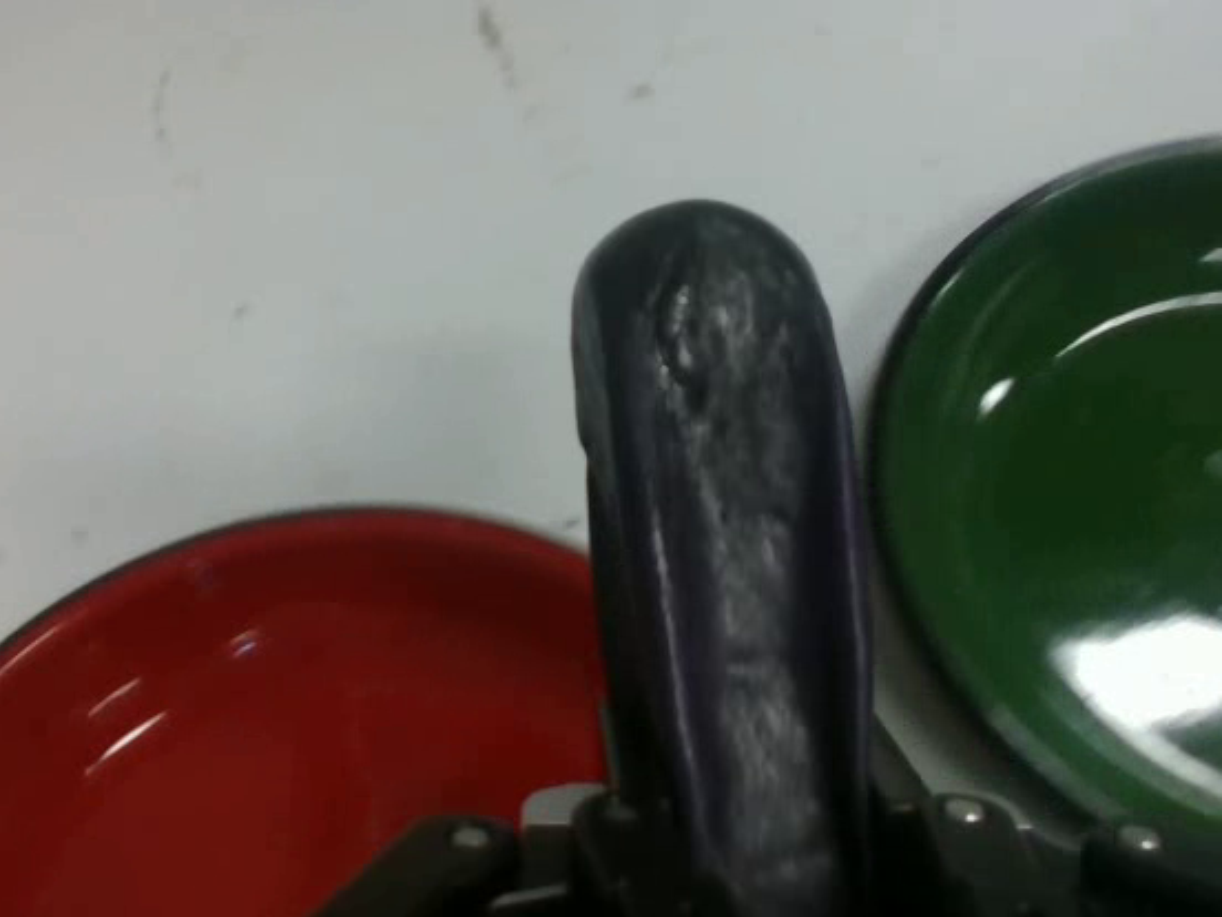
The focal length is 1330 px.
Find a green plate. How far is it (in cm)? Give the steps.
Location: (1048, 419)
Edges: (1047, 189), (1047, 776)
Size in the image = 776 - 189 = 587 px
Physical size ~ 15.2 cm
Depth = focal length * physical size / size in the image = 1330 * 15.2 / 587 = 34.4 cm
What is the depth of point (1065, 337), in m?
0.36
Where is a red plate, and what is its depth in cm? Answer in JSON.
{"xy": [191, 747], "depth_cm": 34.3}
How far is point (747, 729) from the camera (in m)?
0.15
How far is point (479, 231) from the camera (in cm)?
41.3
